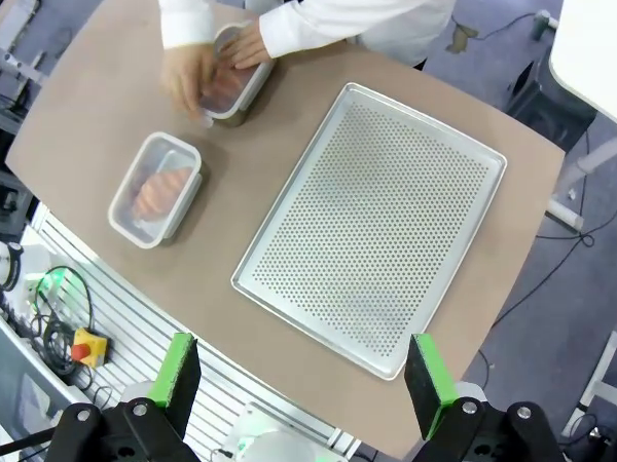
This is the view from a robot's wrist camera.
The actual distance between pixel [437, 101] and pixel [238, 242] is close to 42.3 centimeters.
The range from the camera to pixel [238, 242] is 62.3 centimeters.
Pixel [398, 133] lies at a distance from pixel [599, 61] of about 49.7 centimeters.
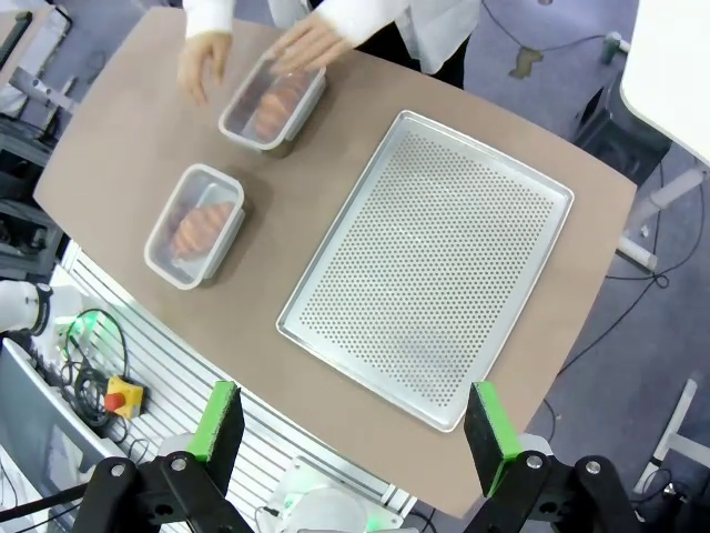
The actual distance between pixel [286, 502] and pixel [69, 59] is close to 298.1 centimeters.
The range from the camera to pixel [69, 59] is 197.3 centimeters.
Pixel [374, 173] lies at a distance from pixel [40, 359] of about 102.3 centimeters.
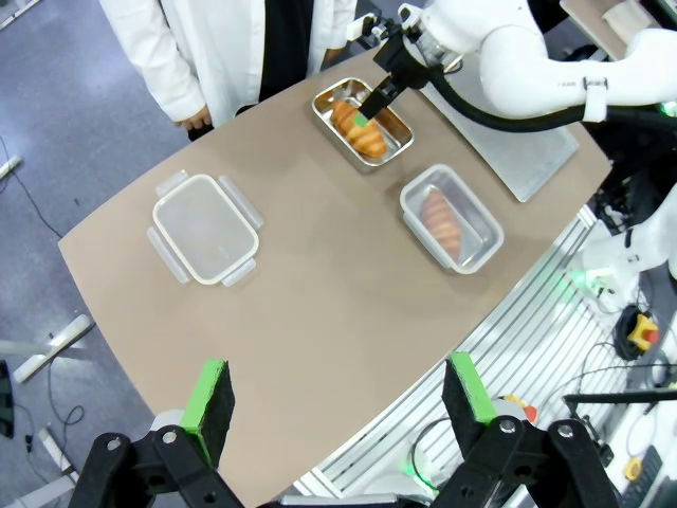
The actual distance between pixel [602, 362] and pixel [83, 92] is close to 235.9 centimeters.
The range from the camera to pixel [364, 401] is 60.1 centimeters.
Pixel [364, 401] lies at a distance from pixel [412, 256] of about 26.6 centimeters.
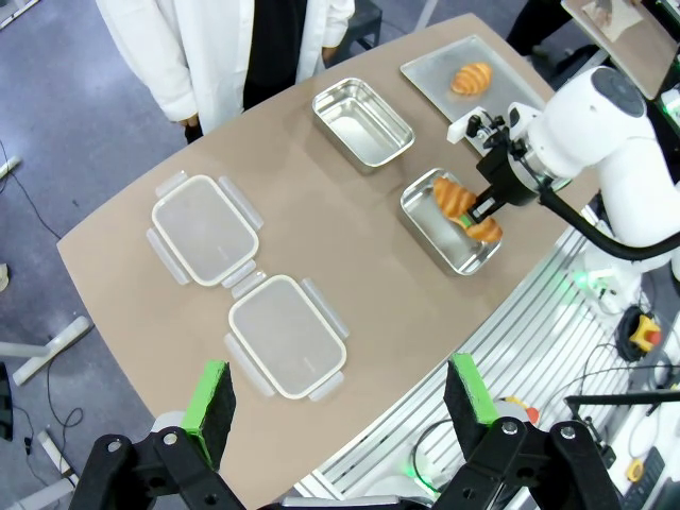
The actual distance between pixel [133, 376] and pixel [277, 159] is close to 44.5 centimeters.
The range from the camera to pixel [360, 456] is 63.4 centimeters.
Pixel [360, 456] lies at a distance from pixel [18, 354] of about 119.7 centimeters.
